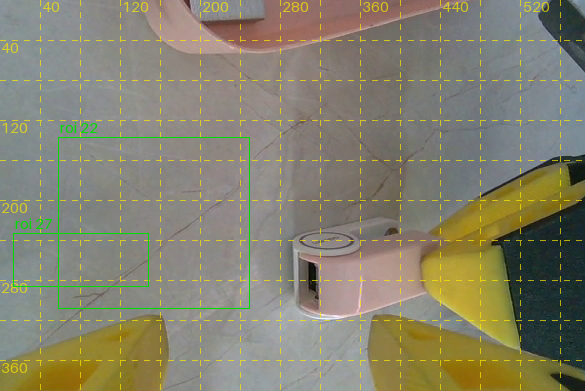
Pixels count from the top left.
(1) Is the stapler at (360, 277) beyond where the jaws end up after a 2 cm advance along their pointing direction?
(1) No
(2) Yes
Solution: (2) Yes
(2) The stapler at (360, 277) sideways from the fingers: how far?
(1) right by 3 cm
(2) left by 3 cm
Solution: (1) right by 3 cm
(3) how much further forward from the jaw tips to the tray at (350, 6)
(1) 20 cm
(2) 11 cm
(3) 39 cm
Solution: (2) 11 cm
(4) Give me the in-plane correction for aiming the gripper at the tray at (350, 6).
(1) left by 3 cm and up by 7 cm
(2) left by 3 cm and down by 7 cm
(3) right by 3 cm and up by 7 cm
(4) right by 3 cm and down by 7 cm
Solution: (3) right by 3 cm and up by 7 cm
